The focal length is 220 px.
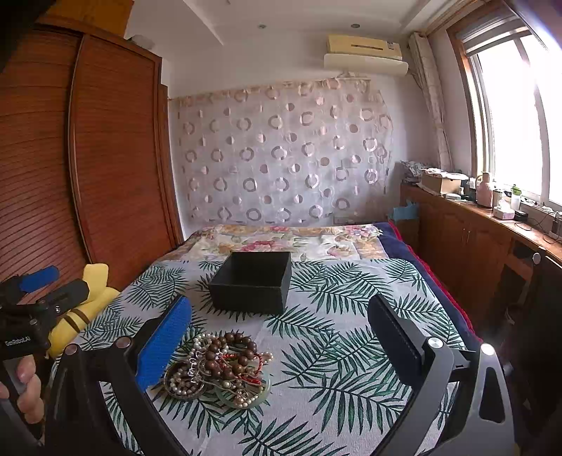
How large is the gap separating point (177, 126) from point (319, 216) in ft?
6.279

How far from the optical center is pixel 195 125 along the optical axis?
6.677 feet

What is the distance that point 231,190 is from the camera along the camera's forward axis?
89.04 inches

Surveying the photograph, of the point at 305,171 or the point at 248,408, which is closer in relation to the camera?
the point at 248,408

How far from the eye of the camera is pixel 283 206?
7.456ft

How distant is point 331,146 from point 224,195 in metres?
1.238

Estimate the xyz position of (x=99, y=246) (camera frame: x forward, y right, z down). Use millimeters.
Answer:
(768, -864, 50)

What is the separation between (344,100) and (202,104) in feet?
4.938

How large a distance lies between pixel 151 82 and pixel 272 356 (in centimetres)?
165.8

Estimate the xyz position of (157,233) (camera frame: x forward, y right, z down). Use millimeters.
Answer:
(1276, -814, -20)

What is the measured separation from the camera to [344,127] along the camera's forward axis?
191.5 cm

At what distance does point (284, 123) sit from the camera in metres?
1.970

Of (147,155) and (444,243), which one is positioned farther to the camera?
(444,243)

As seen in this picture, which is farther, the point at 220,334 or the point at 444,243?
the point at 444,243

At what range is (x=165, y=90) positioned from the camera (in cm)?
177.2

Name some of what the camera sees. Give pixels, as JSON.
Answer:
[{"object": "pale green bangle", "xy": [267, 390]}]

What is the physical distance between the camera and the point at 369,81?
169.5 cm

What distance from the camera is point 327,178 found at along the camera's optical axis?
2.125m
